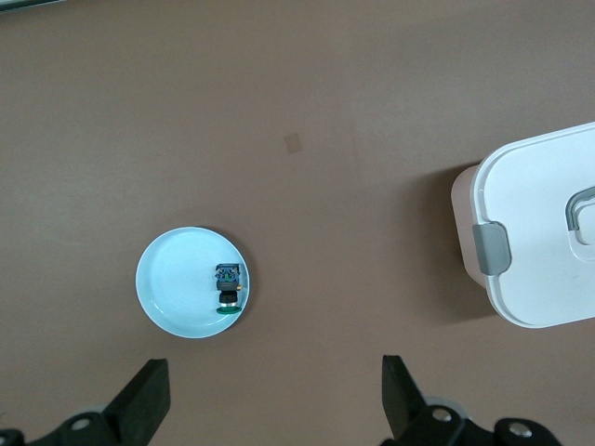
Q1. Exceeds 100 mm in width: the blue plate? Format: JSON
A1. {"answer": true}

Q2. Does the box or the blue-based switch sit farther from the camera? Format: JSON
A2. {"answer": "blue-based switch"}

